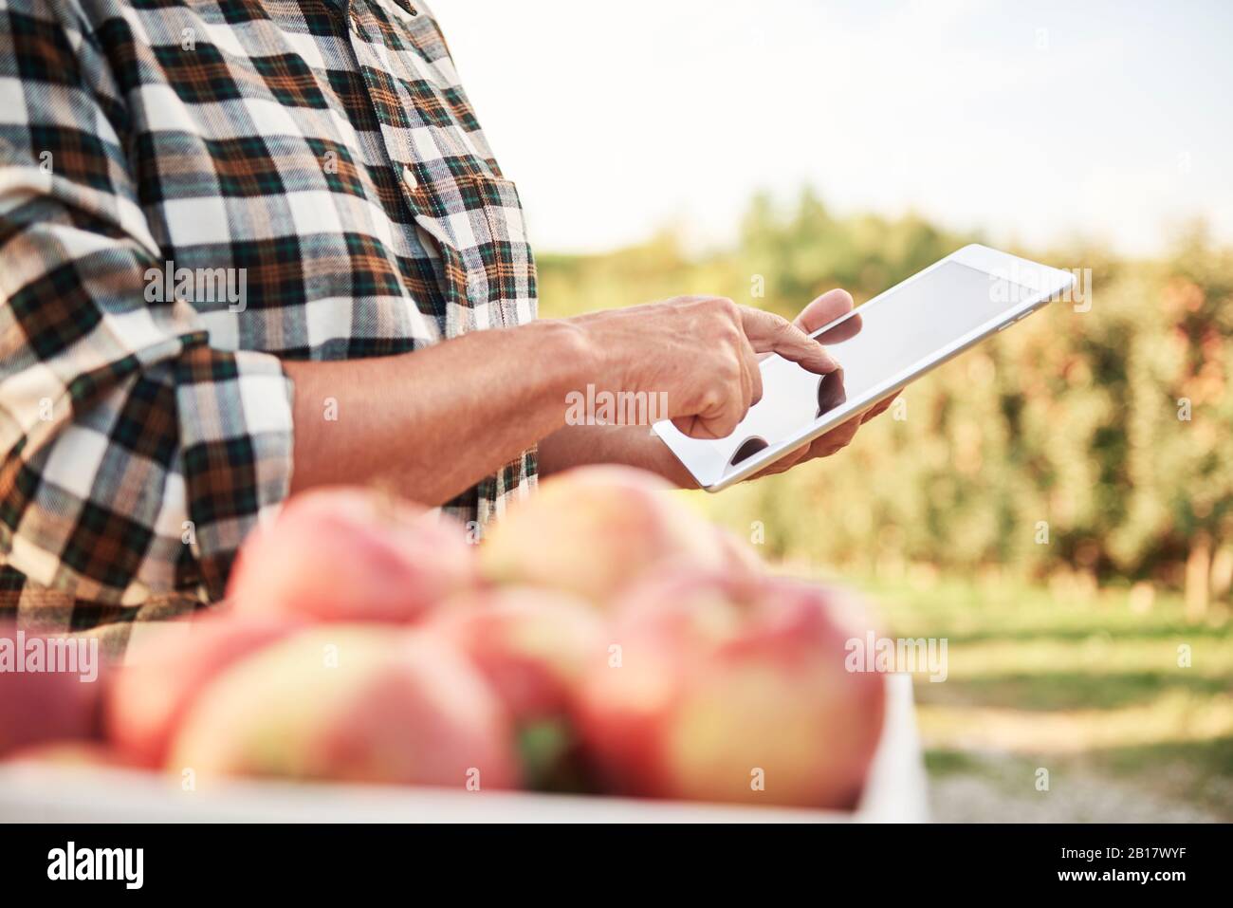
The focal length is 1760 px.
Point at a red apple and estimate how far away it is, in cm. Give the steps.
Position in the image: (350, 713)
Opposite edges: (188, 713), (506, 713)
Apparent size = 506 - 188 = 318 px
Physical size ~ 8.4 cm
Distance from the camera = focal length * physical size / apparent size = 1760 * 8.4 / 318 = 46.5 cm
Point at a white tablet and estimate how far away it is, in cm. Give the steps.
Position in the image: (874, 357)
Opposite edges: (689, 468), (1055, 268)
Apparent size = sqrt((1055 - 689)**2 + (468 - 268)**2) = 417 px
Physical size ~ 20.0 cm
Distance from the camera = focal length * physical size / apparent size = 1760 * 20.0 / 417 = 84.4 cm
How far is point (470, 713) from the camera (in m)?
0.471
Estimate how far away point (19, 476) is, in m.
0.676
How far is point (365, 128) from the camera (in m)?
0.855
